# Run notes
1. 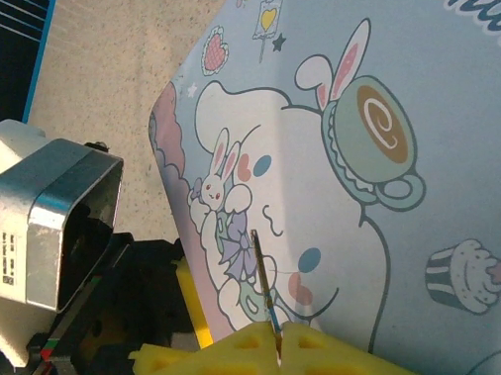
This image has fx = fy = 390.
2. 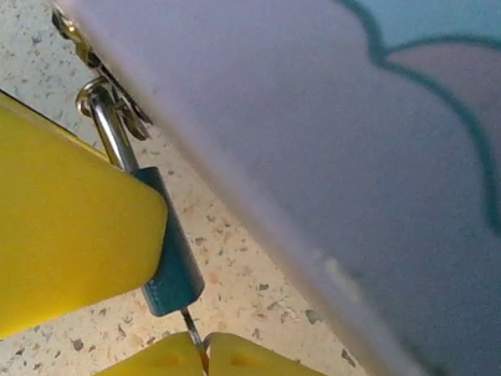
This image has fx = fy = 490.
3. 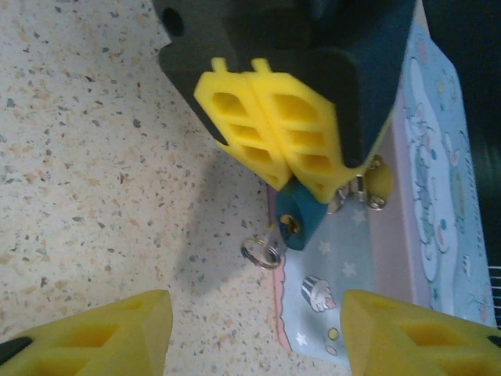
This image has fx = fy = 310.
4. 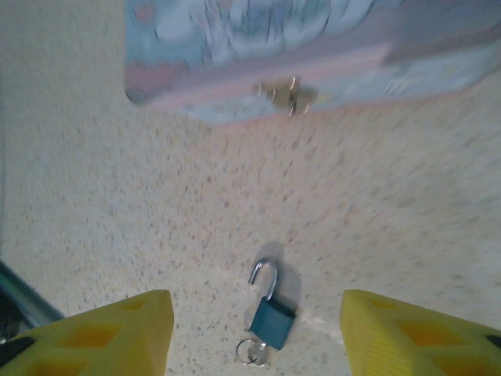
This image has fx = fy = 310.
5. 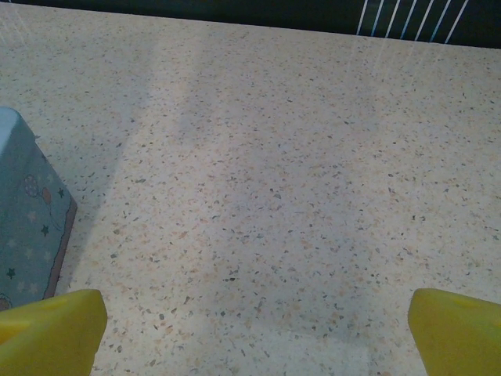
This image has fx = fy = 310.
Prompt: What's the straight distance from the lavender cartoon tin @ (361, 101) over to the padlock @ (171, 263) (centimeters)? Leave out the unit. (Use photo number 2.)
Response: 4.4

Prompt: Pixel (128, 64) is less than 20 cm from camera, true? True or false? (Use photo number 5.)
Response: False

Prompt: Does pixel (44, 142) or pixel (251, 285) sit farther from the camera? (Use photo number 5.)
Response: pixel (44, 142)

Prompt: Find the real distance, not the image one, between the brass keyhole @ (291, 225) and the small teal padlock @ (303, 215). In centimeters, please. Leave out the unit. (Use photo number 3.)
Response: 0.7

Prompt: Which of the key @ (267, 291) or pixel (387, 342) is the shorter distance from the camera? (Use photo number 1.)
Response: pixel (387, 342)

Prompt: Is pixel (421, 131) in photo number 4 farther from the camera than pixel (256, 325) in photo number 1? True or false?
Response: True

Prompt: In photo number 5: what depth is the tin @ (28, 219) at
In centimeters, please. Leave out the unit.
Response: 15.3

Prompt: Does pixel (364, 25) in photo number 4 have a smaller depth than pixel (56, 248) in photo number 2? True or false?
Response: False

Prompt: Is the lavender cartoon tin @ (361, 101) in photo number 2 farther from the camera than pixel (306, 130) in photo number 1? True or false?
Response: False

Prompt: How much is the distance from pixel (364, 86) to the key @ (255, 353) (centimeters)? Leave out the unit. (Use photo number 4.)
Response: 18.1

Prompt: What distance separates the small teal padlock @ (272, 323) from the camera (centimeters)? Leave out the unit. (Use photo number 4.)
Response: 19.3

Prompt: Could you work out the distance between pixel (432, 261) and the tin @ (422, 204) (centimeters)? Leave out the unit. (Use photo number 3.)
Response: 2.5

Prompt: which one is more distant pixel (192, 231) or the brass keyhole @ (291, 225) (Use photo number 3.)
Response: pixel (192, 231)

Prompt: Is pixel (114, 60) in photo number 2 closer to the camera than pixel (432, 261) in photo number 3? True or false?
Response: True

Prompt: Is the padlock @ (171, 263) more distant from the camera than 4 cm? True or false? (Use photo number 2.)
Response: True

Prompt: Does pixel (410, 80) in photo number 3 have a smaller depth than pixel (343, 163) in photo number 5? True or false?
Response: True

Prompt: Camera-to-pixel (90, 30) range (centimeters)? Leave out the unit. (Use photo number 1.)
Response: 48.9

